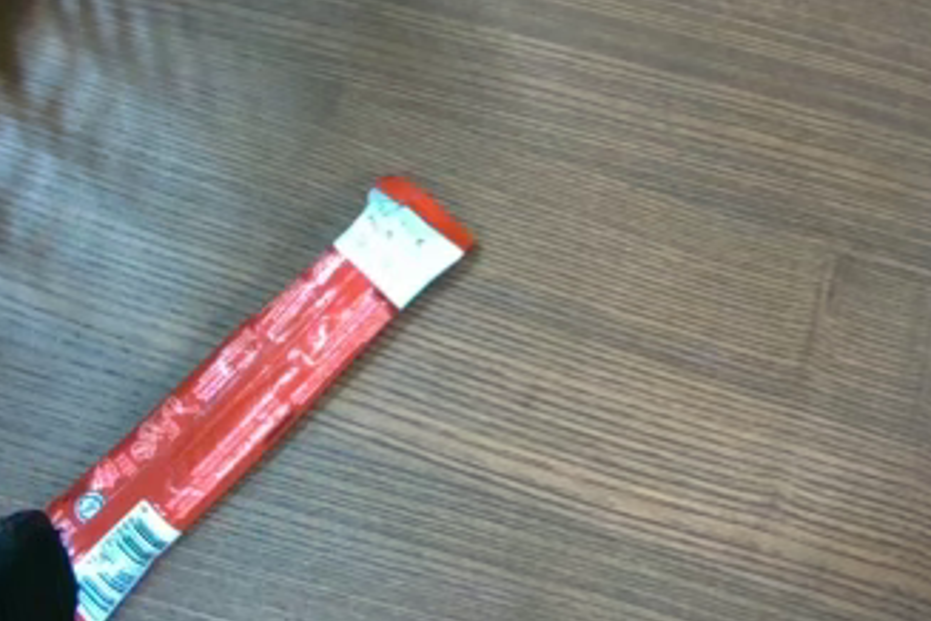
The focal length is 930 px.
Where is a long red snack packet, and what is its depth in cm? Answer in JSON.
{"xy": [140, 499], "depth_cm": 24.4}
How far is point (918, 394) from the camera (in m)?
0.278
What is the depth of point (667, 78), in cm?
30.1
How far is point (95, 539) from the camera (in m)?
0.242
